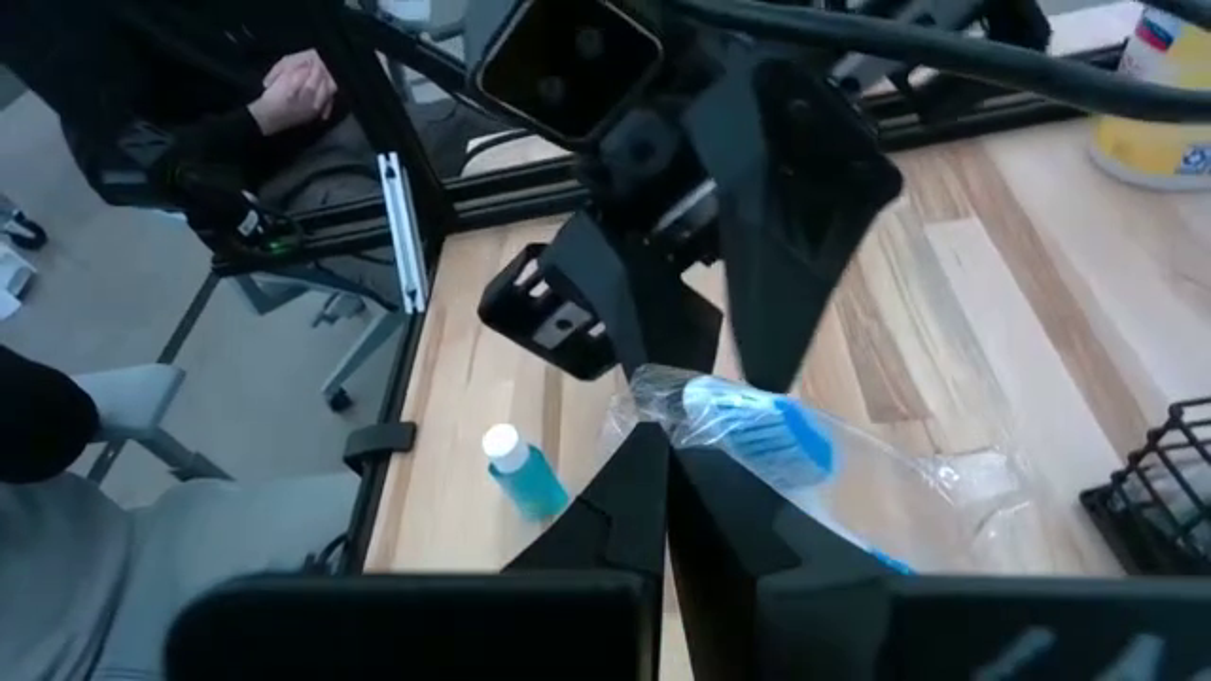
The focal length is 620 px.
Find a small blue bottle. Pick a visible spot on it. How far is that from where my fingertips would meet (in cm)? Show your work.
Where the fingertips would meet: pixel (665, 447), depth ≈ 10.9 cm
Small blue bottle: pixel (519, 466), depth ≈ 37.8 cm
Ahead = object depth − fingertip depth = 37.8 − 10.9 = 26.9 cm
Right of the fingertips ≈ -6.4 cm
Down from the fingertips ≈ 5.7 cm
Distance = √(ahead² + right² + down²) = √(26.9² + (-6.4)² + 5.7²) = 28.2 cm
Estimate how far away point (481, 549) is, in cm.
42.5
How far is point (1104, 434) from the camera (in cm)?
37.7
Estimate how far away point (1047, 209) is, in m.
0.497
